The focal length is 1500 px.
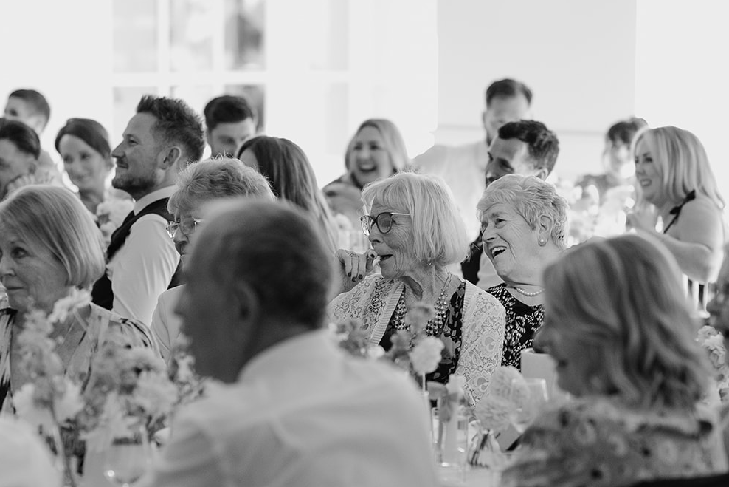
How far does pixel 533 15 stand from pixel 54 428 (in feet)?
25.1

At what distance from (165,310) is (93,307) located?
710 millimetres

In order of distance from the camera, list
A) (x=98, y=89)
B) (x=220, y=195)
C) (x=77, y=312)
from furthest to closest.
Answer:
(x=98, y=89), (x=220, y=195), (x=77, y=312)

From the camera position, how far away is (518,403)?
3.18 meters

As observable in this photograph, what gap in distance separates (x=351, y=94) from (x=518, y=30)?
9.49 ft

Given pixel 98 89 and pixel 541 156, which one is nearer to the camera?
pixel 541 156

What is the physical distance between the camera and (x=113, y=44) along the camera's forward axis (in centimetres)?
1245

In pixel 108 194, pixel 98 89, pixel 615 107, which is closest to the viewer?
pixel 108 194

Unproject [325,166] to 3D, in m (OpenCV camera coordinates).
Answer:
(-0.33, -0.65, 12.78)

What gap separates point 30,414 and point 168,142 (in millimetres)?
2941

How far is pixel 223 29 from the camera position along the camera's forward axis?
12.7 meters

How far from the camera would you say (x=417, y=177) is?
14.7 ft

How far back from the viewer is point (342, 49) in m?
12.9

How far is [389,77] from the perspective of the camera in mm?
12758

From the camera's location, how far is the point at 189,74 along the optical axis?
495 inches

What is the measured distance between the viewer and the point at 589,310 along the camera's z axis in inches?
93.7

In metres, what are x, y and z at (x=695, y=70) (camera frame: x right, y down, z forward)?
(2.24, -1.17, 10.12)

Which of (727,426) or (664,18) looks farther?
(664,18)

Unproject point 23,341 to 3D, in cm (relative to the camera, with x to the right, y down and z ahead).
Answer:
(-65, 19, 286)

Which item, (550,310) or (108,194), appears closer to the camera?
(550,310)

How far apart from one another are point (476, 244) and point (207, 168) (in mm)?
1835

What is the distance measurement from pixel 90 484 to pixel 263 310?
3.21ft

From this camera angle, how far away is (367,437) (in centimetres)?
210
